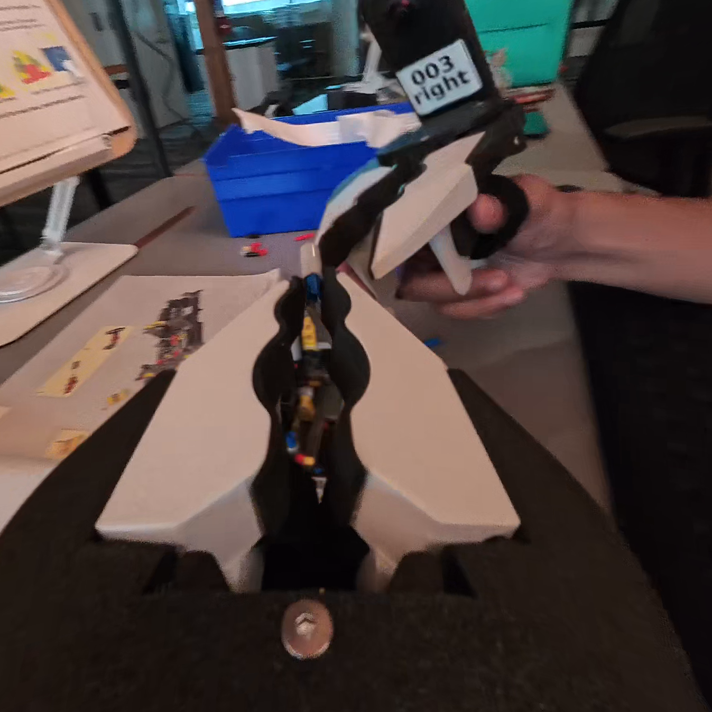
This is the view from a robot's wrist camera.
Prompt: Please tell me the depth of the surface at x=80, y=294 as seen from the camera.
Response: 17.4 inches

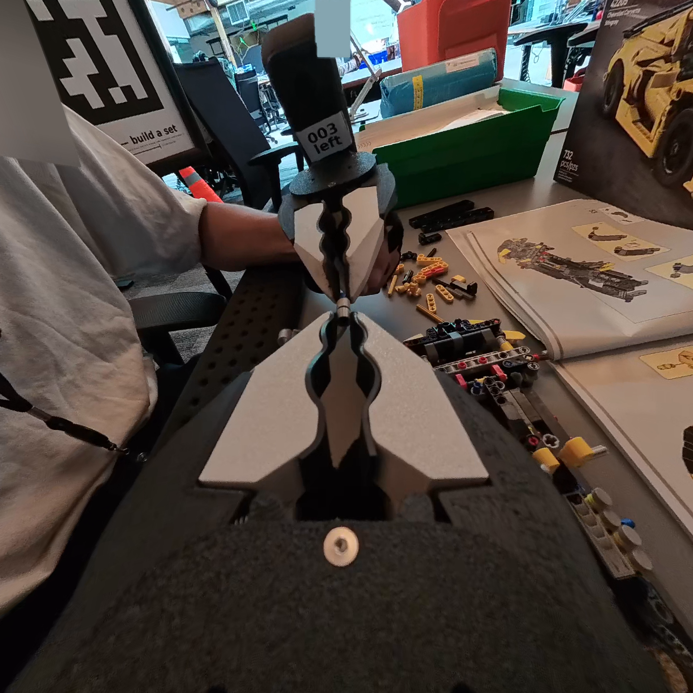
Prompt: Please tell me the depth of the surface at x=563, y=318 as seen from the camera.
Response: 9.8 inches

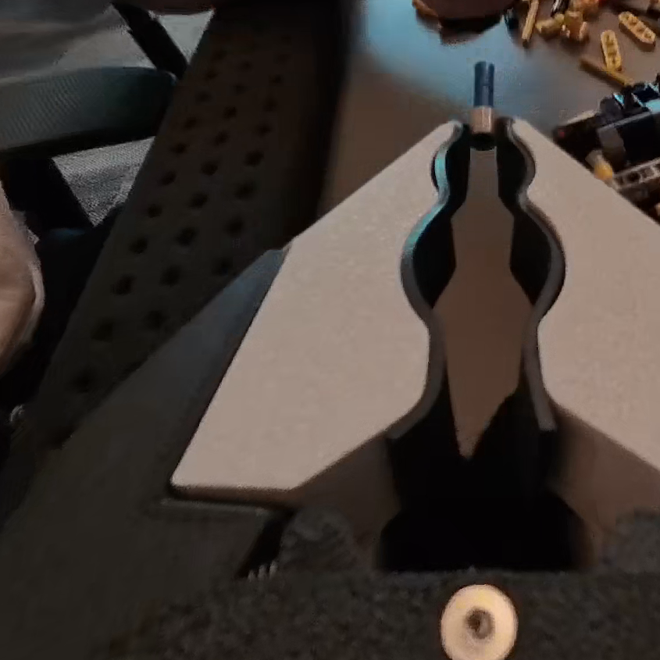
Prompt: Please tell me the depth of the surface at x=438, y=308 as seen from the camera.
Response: 9.9 inches

